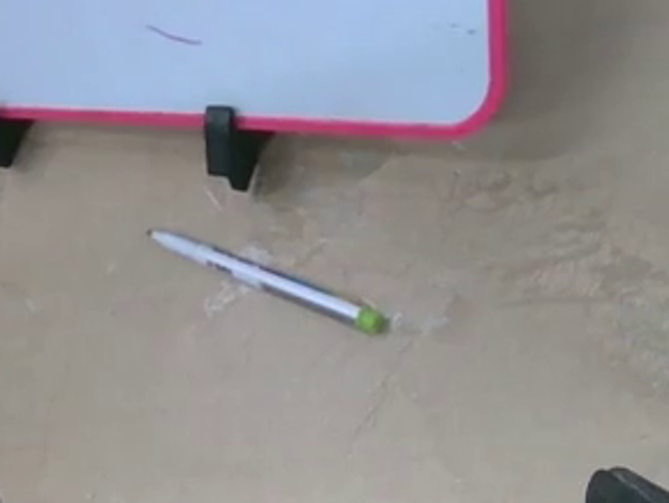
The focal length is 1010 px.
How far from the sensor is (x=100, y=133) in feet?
1.753

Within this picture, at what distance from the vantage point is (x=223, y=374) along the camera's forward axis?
18.16 inches

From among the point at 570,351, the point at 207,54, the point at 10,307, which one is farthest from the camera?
the point at 10,307

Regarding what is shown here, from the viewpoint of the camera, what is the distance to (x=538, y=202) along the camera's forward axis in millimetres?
430

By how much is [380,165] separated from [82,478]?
205mm

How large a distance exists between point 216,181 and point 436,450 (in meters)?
0.174

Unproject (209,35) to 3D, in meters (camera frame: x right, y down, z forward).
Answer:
(-0.054, -0.091, 0.447)

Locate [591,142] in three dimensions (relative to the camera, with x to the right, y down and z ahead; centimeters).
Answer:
(10.6, -4.4, 43.0)

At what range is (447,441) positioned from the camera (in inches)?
16.18

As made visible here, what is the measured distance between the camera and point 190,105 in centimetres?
46.5

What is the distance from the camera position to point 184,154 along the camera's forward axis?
1.670 feet

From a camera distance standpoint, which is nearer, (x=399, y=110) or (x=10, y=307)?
(x=399, y=110)

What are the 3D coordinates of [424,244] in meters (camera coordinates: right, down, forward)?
(0.039, -0.002, 0.443)

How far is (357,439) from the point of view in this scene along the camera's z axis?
42.6 centimetres

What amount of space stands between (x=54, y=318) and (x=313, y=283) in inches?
5.69

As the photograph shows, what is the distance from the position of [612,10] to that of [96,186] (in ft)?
0.859

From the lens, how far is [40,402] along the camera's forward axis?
49.7 centimetres

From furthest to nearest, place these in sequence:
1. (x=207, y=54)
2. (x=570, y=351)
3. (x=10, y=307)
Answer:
1. (x=10, y=307)
2. (x=207, y=54)
3. (x=570, y=351)

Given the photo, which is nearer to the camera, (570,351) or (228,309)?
(570,351)

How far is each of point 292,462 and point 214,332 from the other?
7.6 centimetres

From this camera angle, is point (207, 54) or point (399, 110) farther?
point (207, 54)

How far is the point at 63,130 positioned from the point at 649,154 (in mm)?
301

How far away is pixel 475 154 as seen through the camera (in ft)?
1.469
